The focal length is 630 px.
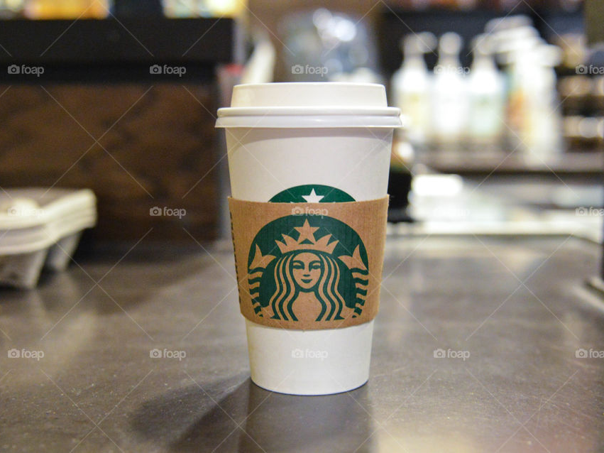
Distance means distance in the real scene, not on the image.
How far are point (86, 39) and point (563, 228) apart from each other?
1462 millimetres

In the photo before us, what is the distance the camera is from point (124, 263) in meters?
1.52

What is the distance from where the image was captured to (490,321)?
3.54 feet

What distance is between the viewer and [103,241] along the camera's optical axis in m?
1.72

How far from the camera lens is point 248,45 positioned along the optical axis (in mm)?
2771

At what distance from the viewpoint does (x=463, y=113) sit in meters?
3.53

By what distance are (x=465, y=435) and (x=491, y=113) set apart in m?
3.05

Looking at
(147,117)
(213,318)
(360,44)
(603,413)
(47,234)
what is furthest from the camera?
(360,44)

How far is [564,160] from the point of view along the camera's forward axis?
3.28 m

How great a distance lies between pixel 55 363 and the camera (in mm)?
871

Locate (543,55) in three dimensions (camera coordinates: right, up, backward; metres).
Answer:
(1.38, 0.98, -3.61)

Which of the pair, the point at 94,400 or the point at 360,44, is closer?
the point at 94,400

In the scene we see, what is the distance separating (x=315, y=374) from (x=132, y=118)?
1138 millimetres

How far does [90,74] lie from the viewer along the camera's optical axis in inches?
66.3

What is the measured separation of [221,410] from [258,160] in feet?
0.96

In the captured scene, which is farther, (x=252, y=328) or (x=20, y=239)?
(x=20, y=239)

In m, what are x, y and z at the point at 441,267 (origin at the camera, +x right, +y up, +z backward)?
(0.33, -0.10, -1.50)

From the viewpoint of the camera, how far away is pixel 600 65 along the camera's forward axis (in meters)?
3.68

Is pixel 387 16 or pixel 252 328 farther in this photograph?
pixel 387 16

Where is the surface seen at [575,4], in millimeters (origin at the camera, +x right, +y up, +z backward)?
(1666, 1352, -3852)

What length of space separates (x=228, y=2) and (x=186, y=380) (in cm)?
196

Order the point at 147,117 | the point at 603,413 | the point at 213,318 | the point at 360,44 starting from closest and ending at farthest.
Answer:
the point at 603,413 → the point at 213,318 → the point at 147,117 → the point at 360,44

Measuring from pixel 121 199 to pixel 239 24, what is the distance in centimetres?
58
